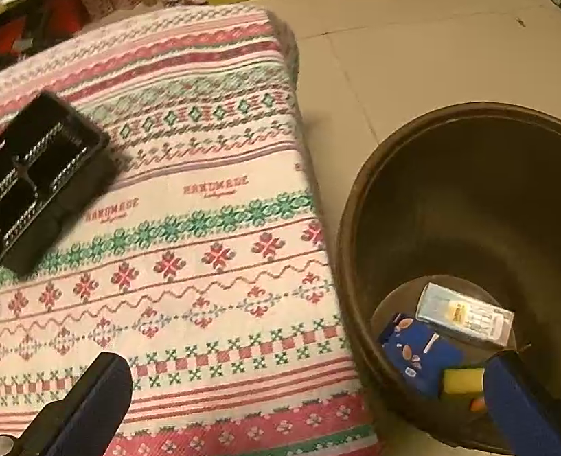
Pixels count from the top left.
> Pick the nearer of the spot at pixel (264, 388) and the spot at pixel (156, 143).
The spot at pixel (264, 388).
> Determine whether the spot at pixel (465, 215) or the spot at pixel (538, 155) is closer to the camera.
The spot at pixel (538, 155).
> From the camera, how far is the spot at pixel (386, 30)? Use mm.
802 mm.
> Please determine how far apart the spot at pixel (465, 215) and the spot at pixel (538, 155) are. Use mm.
115 mm.
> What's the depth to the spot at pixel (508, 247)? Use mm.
425 mm.
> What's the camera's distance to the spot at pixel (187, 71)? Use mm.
316 mm.
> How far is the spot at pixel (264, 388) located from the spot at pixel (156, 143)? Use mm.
176 mm.
